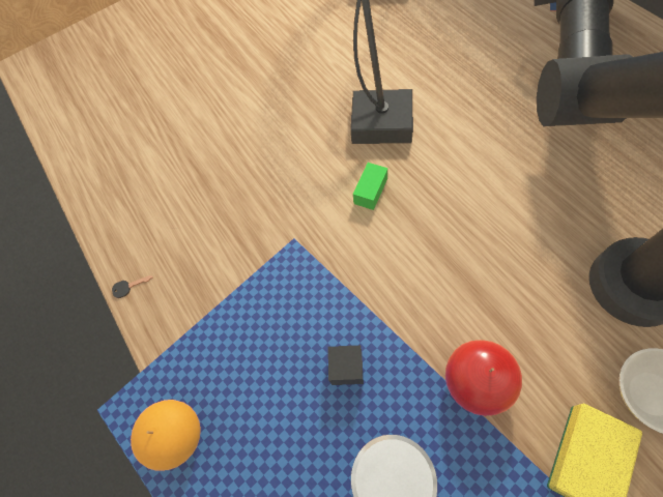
### in the picture how much farther away the key @ x=126, y=287 is than the sponge @ x=595, y=456
approximately 16.7 centimeters

### Checking: how far is the spot at pixel x=560, y=89 from my camera right now?
approximately 50.6 centimeters

### Say the depth of the block @ x=370, y=185.
approximately 60.7 centimeters

### From the camera, how far is the spot at pixel x=279, y=91?
approximately 73.8 centimeters

### Please tell me the depth of the spot at pixel x=169, y=25 as seen from the camera.
approximately 84.1 centimeters

### Would you say the spot at pixel x=356, y=347 sits under 22 centimeters away from the camera?
no

### Determine whether the spot at pixel x=425, y=481 or the spot at pixel x=594, y=95 is closer to the camera.
the spot at pixel x=425, y=481

